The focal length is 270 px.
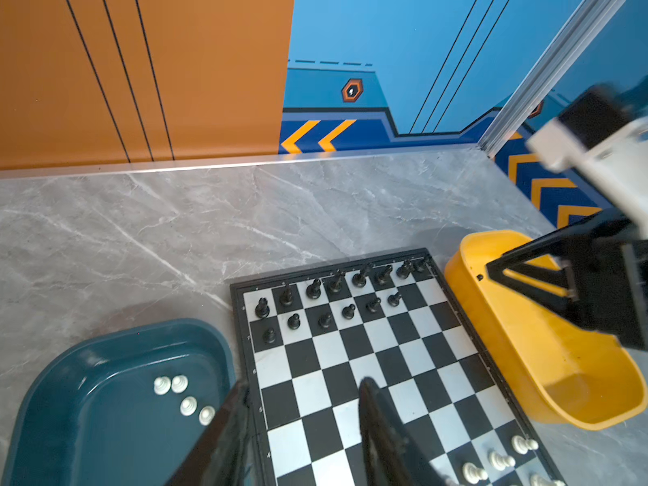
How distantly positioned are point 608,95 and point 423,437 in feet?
1.04

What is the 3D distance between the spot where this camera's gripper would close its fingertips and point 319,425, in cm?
23.1

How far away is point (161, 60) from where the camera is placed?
37.1 cm

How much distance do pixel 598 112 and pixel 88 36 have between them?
0.52 meters

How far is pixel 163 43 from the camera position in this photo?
14.04 inches

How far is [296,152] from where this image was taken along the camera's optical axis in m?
0.58

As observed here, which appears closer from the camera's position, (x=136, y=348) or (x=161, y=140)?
(x=136, y=348)

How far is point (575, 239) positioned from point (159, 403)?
15.04 inches

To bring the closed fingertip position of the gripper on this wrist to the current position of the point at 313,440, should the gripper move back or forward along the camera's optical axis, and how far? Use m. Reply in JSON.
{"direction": "forward", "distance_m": 0.184}

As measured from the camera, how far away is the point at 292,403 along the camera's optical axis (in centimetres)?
29.1

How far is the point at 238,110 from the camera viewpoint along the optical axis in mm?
467

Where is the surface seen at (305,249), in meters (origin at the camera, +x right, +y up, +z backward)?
(-0.031, -0.009, -0.431)

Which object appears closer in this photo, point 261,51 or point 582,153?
point 582,153

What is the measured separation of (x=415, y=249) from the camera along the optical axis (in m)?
0.46

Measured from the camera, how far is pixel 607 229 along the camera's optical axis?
0.629 ft

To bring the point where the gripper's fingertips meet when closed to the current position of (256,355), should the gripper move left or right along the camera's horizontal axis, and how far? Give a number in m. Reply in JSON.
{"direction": "left", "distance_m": 0.071}

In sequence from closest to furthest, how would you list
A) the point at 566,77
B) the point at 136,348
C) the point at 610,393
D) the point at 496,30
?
the point at 136,348 < the point at 610,393 < the point at 496,30 < the point at 566,77

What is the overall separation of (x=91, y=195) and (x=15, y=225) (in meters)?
0.09

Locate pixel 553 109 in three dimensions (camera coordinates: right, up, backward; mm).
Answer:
(517, 285, -651)

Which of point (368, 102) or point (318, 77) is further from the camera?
point (368, 102)

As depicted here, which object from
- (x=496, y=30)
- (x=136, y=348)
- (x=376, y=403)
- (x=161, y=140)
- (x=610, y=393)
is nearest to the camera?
(x=376, y=403)

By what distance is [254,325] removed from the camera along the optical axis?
325mm

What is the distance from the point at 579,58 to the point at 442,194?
0.39 meters

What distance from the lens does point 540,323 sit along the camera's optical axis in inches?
17.92

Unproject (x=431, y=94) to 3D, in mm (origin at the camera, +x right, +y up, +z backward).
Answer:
(228, 300, -597)

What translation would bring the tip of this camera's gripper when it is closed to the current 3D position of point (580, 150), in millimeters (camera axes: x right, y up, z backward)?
(175, 106, -95)

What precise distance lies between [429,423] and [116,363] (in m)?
0.34
